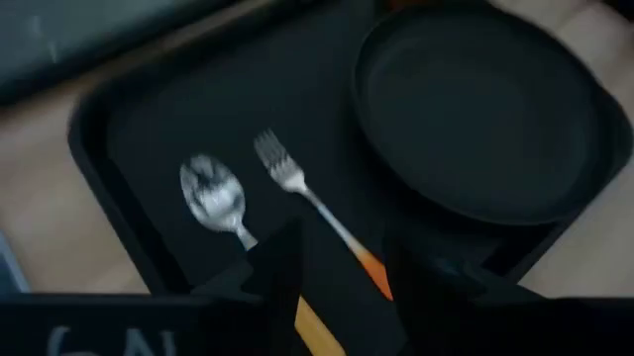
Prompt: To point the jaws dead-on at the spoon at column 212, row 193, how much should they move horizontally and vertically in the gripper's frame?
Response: left: 96 mm, then down: 41 mm

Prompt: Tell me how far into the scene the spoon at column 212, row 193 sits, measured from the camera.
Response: 255 mm

